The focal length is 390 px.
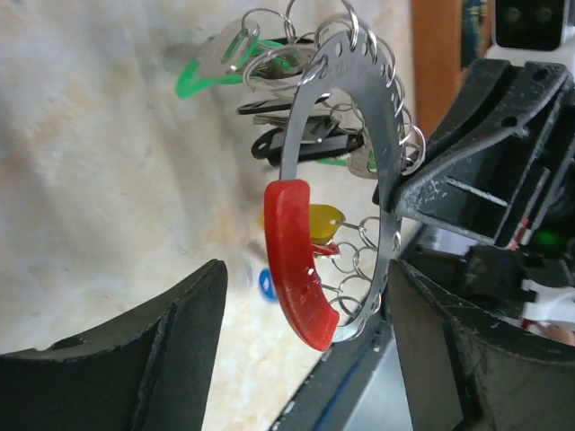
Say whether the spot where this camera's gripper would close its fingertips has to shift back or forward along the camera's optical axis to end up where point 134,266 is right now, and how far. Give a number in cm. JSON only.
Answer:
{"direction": "forward", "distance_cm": 2.9}

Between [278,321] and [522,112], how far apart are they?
205mm

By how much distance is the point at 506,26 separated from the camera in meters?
0.226

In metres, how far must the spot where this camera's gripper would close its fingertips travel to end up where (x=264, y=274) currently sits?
0.117

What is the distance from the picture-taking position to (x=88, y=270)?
160 mm

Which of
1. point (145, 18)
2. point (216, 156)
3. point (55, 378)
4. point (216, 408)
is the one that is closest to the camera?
point (55, 378)

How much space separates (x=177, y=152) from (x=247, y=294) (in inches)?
4.16

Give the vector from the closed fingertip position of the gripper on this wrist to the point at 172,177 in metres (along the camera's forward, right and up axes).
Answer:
(0.038, -0.062, 0.038)

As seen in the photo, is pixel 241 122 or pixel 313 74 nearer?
pixel 313 74

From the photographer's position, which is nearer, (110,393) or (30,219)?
(110,393)

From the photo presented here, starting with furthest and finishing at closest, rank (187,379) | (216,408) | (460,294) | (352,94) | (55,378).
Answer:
(460,294)
(216,408)
(352,94)
(187,379)
(55,378)

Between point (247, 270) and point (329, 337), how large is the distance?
10.3cm

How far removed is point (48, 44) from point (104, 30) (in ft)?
0.073

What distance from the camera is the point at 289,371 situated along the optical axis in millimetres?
312

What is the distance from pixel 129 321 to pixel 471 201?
18.4cm

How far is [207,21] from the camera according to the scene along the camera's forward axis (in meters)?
0.189

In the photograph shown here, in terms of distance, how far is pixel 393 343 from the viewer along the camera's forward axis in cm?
52.3

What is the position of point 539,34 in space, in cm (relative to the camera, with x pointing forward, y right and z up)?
(21.7, 14.7, 10.6)

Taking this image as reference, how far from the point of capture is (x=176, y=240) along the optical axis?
19.5 cm

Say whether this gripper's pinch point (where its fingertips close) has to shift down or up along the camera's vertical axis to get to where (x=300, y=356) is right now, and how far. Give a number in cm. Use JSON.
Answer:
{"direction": "down", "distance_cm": 9.8}

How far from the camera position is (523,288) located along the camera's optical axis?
0.417 meters

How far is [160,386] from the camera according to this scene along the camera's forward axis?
84mm

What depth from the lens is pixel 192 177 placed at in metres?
0.197

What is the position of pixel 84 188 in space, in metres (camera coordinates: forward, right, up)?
(0.154, -0.079, 0.011)

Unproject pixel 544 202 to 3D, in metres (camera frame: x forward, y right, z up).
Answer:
(0.208, 0.143, 0.007)

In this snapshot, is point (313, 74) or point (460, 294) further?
point (460, 294)

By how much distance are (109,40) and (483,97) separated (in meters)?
0.187
